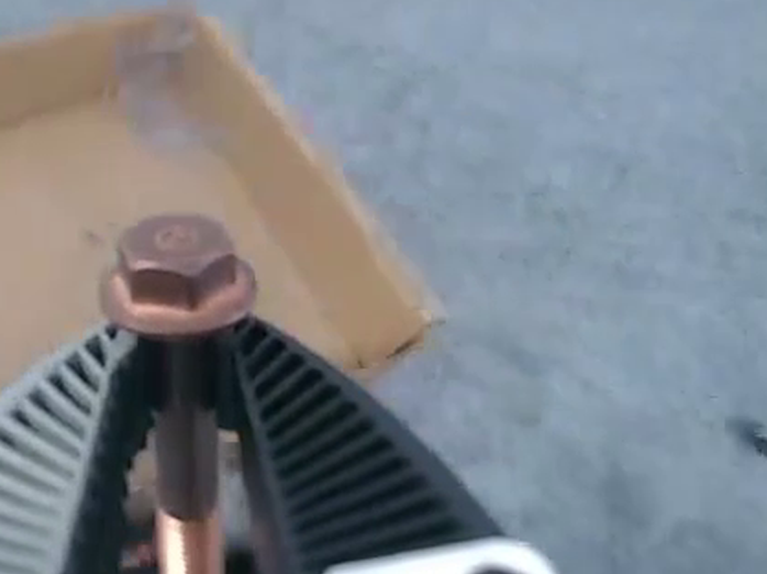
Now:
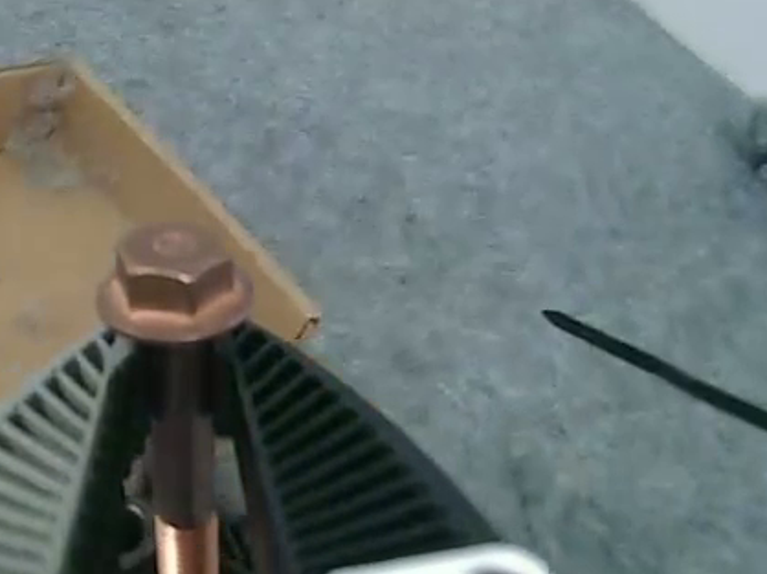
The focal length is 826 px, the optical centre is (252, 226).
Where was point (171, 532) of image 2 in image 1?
moved
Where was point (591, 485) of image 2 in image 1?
[709, 506]
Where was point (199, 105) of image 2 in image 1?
[320, 46]
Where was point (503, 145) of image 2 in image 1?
[653, 104]
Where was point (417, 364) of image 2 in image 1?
[533, 358]
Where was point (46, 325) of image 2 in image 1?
hidden
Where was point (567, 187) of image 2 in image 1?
[721, 158]
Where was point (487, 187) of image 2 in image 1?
[629, 154]
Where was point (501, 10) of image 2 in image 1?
out of view
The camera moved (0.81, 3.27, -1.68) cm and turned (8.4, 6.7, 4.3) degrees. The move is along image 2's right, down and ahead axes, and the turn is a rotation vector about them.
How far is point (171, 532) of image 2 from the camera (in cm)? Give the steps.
In image 1: it moved, so can't triangulate
Depth: about 13.7 cm
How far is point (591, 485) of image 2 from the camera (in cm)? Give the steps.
In image 1: (709, 506)
Lens distortion: small
With the camera's turn undone = (709, 506) rotated by (-8.4, -6.7, -4.3) degrees = (636, 595)
Parallax in y = 595 - 485 = 110 px
Pixels from centre = 595 - 226 = 369 px
Depth = (focal length * move down - pixels from centre * move ahead) / parallax = (826 * 3.27 - 369 * (-1.68)) / 110 = (2701.02 - (-619.92)) / 110 = 3320.94 / 110 = 30.2 cm
